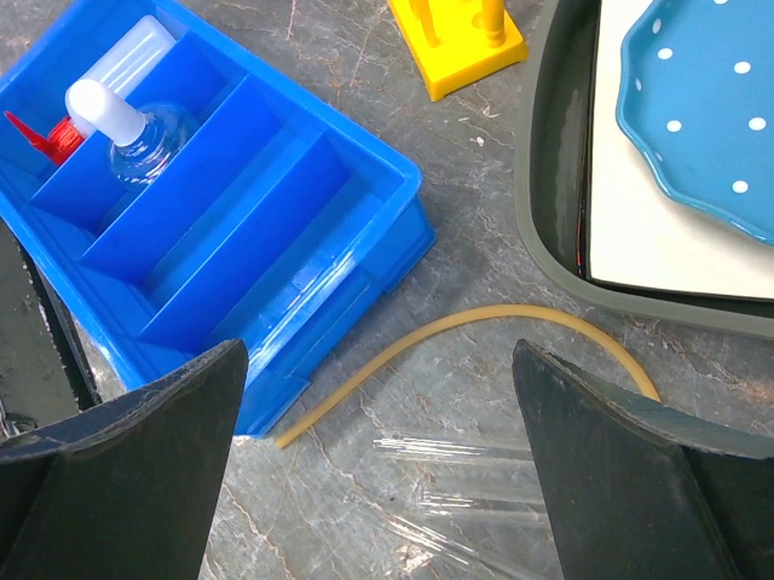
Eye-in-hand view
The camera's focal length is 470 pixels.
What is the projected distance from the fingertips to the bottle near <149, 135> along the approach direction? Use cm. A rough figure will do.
approximately 22 centimetres
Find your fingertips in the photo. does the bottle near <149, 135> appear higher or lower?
higher
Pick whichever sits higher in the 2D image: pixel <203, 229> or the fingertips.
pixel <203, 229>
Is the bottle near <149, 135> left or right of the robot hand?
left
